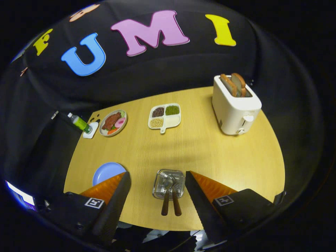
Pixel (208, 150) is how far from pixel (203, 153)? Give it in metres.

0.024 m

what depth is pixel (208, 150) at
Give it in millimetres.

391 mm

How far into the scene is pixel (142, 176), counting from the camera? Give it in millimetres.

389 mm

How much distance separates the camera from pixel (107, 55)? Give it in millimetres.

483 mm

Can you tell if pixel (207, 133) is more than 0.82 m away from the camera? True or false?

False

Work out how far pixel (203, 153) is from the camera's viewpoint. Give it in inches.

15.4 in

